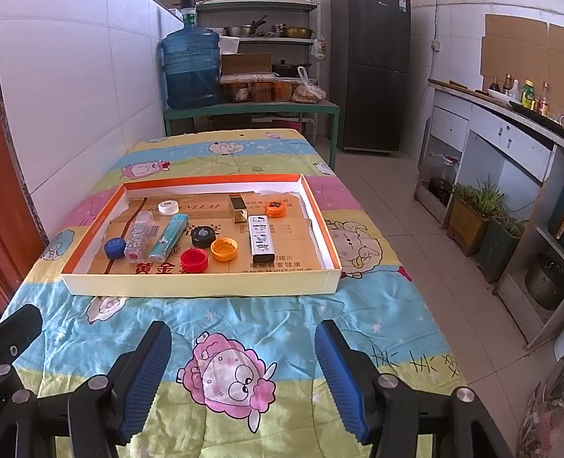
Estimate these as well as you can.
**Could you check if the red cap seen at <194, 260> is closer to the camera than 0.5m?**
yes

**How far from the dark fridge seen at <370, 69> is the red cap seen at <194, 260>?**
2.229m

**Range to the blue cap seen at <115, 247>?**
0.301m

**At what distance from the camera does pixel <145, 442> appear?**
0.141m

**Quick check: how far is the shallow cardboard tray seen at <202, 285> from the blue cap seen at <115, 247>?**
0.139m

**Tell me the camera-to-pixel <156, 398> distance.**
0.173m

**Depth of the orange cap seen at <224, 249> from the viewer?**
0.324m

